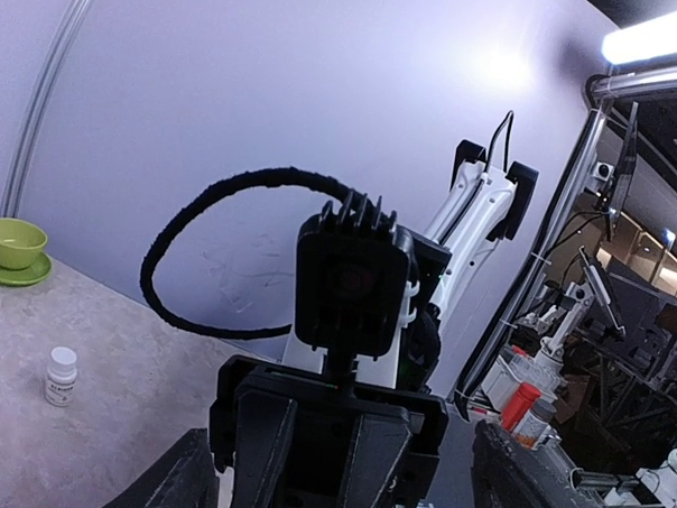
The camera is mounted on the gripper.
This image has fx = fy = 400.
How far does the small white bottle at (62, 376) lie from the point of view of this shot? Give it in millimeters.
317 millimeters
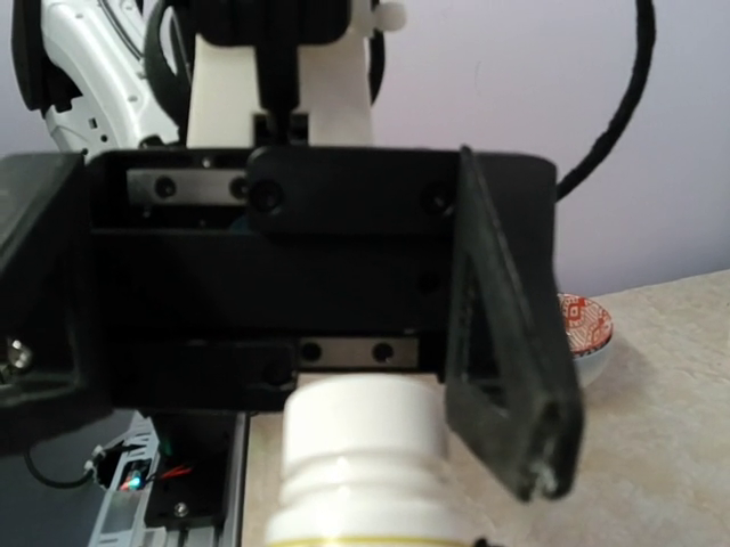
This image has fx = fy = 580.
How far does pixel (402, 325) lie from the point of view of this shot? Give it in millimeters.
146 millimeters
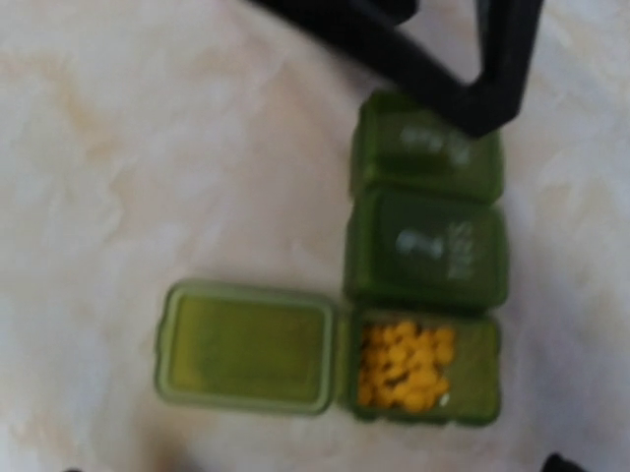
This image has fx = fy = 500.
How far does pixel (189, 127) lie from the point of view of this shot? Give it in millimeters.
148 millimeters
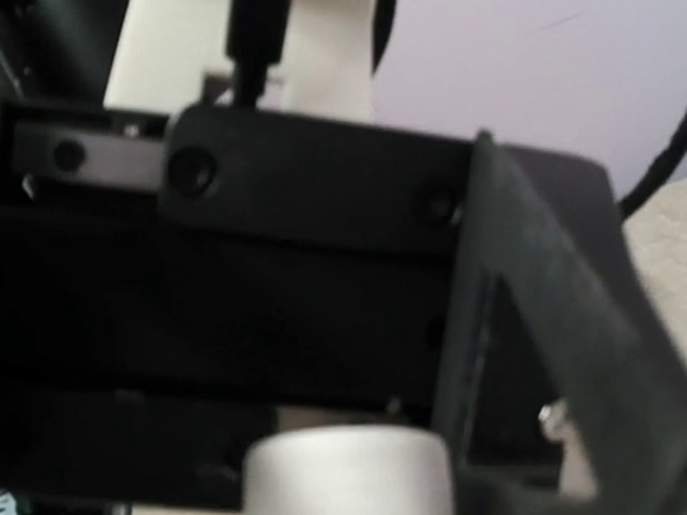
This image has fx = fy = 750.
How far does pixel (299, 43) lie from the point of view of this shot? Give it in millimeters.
139 millimeters
